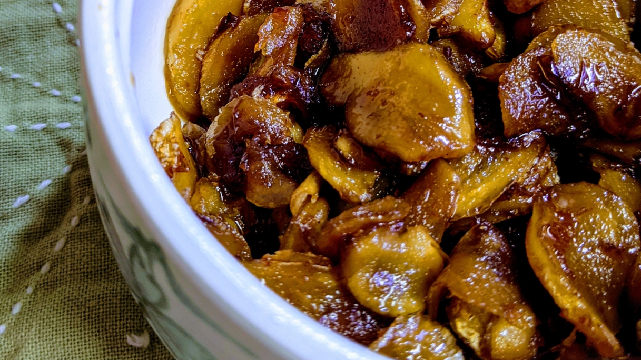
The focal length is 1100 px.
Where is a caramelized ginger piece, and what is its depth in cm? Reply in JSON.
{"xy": [585, 256], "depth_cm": 17.6}
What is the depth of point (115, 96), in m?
0.15
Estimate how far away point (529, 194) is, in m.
0.18
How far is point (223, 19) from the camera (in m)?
0.20
